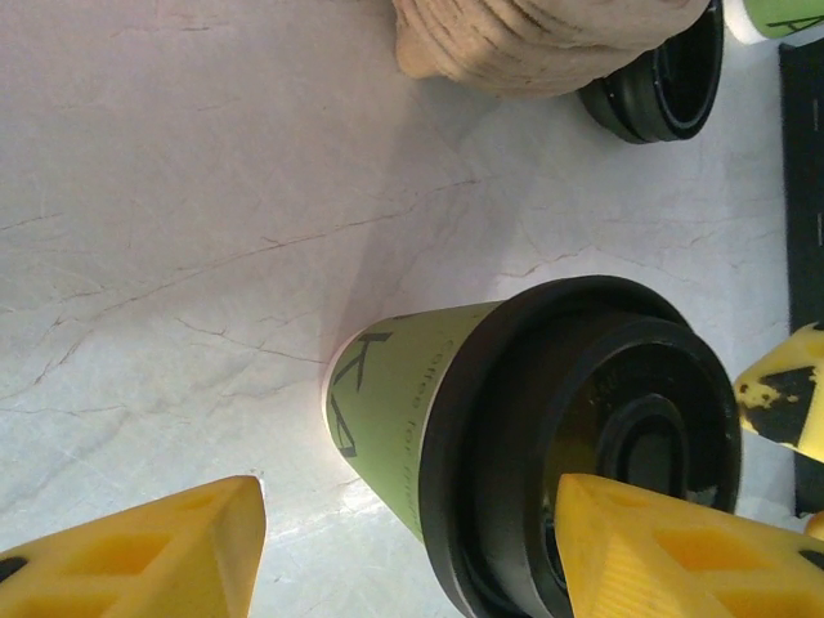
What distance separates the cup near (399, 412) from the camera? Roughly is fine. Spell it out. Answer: five inches
